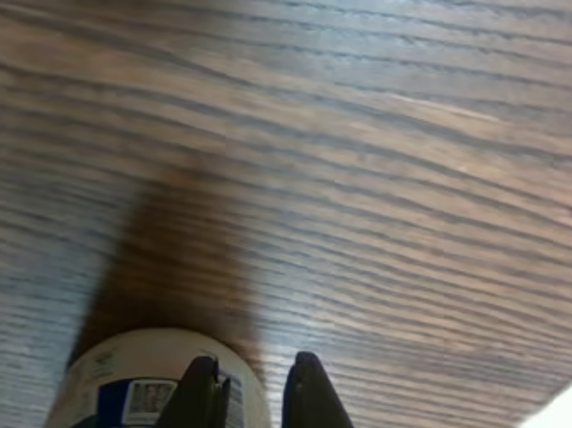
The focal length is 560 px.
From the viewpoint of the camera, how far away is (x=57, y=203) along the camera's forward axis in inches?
5.81

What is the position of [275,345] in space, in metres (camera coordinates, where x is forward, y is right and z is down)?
(0.173, -0.004, 0.040)

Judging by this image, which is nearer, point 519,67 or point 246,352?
point 519,67

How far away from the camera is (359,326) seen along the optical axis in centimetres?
17.3

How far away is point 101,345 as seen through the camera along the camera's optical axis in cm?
16.0

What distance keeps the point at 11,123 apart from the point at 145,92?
3.7 centimetres

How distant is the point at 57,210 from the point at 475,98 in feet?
0.380

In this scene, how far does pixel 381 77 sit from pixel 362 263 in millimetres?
54

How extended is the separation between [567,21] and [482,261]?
0.068m

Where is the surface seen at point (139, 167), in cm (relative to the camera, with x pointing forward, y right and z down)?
(14.6, -4.0, -1.2)

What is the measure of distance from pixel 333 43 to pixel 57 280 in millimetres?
102

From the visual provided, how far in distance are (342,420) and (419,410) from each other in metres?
0.131

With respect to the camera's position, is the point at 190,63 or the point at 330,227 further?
the point at 330,227

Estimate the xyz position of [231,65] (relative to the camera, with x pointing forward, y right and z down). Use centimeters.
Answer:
(13.8, -1.4, -3.7)

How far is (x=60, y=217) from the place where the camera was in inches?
5.88

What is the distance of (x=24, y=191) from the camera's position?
14.5 cm

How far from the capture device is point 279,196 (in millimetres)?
153

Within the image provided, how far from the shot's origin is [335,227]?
0.159 metres

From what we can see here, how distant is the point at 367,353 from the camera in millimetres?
178

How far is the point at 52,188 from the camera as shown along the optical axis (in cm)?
14.6

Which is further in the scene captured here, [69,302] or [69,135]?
[69,302]
